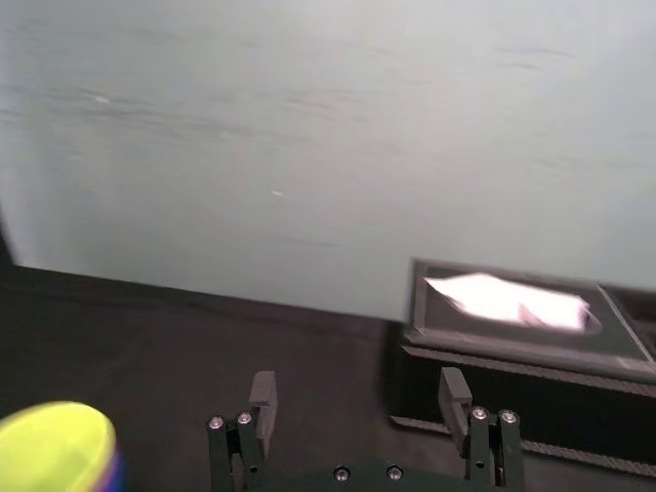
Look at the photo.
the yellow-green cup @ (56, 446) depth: 0.213 metres
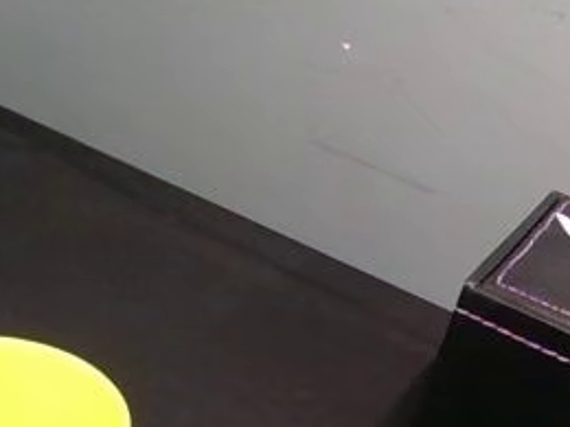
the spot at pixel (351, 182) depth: 0.763 metres
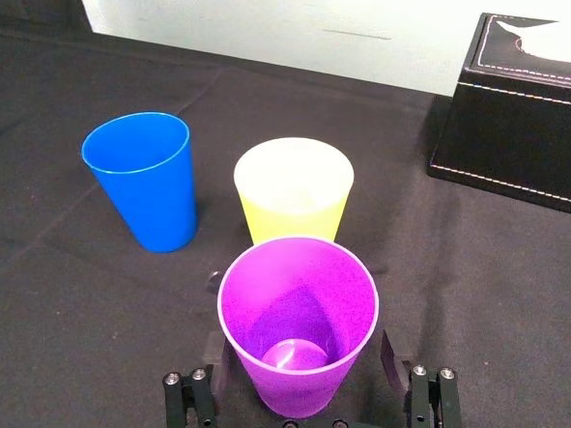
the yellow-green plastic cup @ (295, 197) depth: 0.246 metres
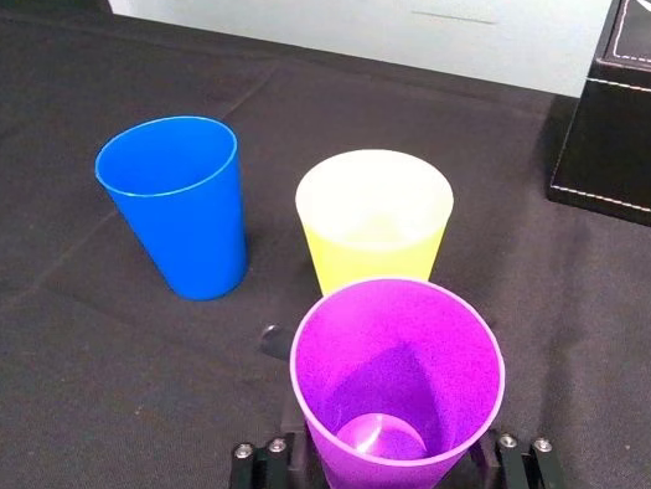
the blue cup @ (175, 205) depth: 0.216 metres
